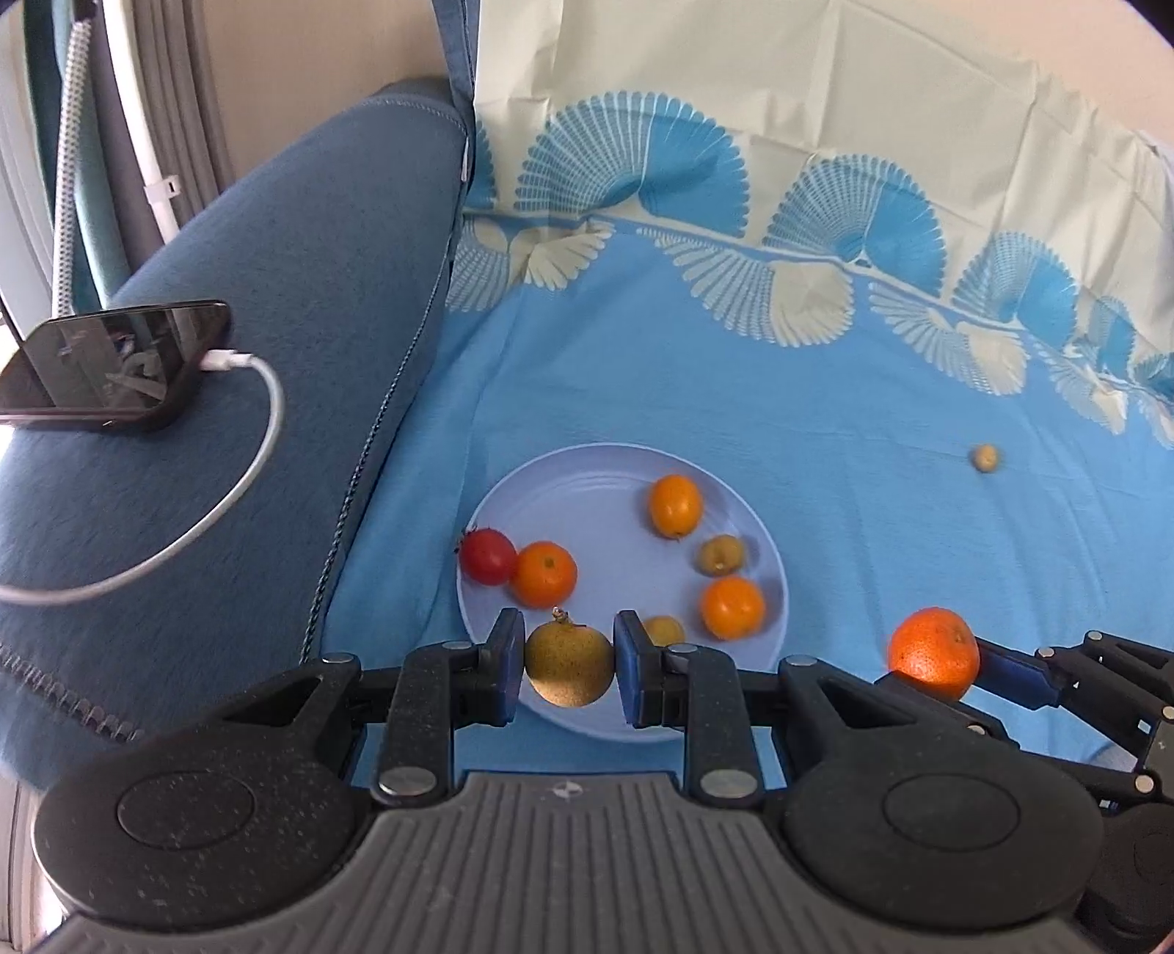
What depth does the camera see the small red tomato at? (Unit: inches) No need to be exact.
11 inches, roughly.

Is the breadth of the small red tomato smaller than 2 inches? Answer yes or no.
yes

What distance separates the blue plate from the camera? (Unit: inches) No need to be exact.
I'd say 13 inches.

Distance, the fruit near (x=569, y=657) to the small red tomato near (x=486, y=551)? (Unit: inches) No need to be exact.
Around 6 inches, point to point.

